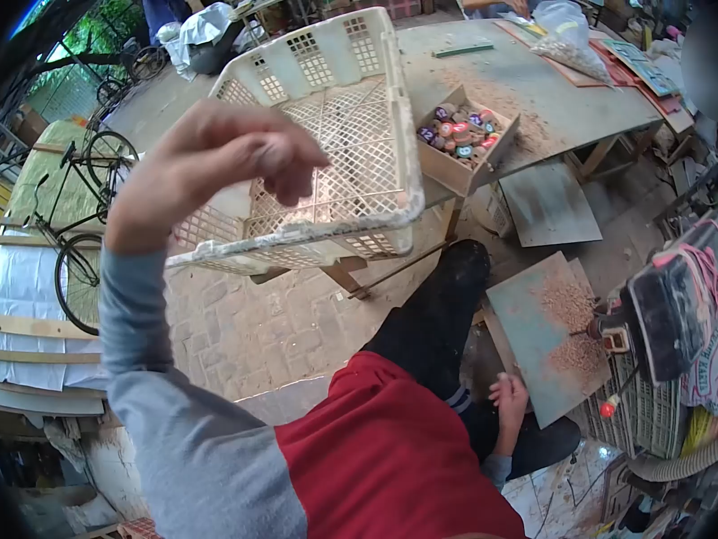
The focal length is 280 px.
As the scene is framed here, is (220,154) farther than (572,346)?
No

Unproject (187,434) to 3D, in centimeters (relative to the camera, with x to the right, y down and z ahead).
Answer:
(-12.1, 11.5, 13.9)

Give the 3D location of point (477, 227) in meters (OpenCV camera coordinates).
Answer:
(0.523, -0.184, 1.133)

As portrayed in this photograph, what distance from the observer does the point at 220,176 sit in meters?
0.110

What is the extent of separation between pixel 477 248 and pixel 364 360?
35.9cm

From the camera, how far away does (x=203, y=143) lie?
110 millimetres

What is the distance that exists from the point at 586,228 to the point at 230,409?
111.1 centimetres

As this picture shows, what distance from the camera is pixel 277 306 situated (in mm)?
1224

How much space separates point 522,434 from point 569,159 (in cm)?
104.7

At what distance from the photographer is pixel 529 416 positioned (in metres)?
0.468

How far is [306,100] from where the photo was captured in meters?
0.512

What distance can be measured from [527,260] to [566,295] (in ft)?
1.847

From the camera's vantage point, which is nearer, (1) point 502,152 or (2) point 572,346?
(1) point 502,152

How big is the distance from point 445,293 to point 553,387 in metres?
0.345

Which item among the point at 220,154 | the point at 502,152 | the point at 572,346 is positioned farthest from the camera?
the point at 572,346

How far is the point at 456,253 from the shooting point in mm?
607

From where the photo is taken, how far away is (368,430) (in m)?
0.220

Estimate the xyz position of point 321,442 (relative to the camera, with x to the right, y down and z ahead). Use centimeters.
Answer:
(-3.0, 13.1, 17.9)

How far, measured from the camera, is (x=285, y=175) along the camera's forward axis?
156mm

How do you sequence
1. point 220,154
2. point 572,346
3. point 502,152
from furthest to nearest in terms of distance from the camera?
point 572,346
point 502,152
point 220,154

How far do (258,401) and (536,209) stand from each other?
4.466 ft

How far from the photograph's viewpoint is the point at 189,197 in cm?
11.0
